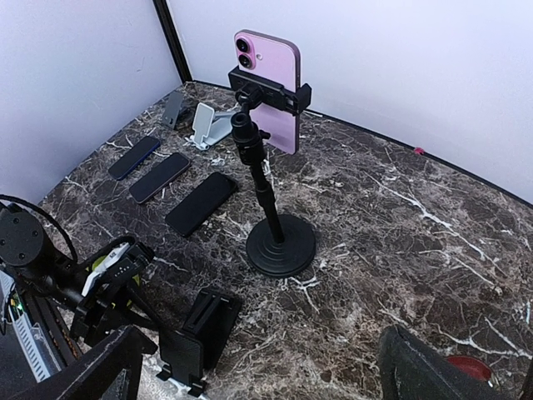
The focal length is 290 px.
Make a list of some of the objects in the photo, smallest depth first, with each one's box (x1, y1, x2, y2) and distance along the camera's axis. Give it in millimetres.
1. pink smartphone: [234, 30, 301, 154], 233 mm
2. small red object: [446, 356, 492, 382], 261 mm
3. black phone holder: [157, 289, 242, 397], 315 mm
4. black phone holder: [229, 68, 316, 278], 437 mm
5. black smartphone: [165, 172, 238, 238], 539 mm
6. white phone stand: [188, 102, 236, 151], 611 mm
7. black smartphone: [129, 152, 191, 204], 617 mm
8. black smartphone: [108, 136, 160, 180], 690 mm

